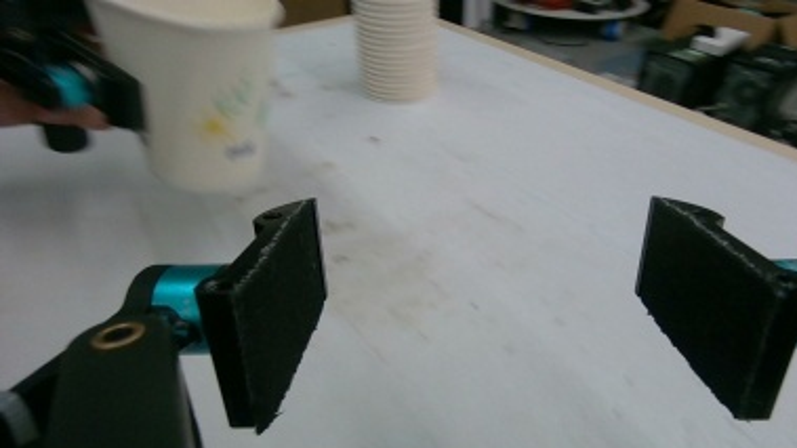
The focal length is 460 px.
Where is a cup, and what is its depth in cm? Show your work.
Location: (394, 22)
Opposite edges: (359, 51), (435, 49)
Size in the image = sqrt((435 - 359)**2 + (51 - 49)**2) = 76 px
Actual size ~ 6.8 cm
Distance = focal length * actual size / size in the image = 460 * 6.8 / 76 = 41.2 cm
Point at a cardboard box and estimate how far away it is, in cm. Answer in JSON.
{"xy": [779, 22], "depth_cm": 194.9}
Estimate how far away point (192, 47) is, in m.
0.171
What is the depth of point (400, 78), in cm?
41.4
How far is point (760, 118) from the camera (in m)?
1.469
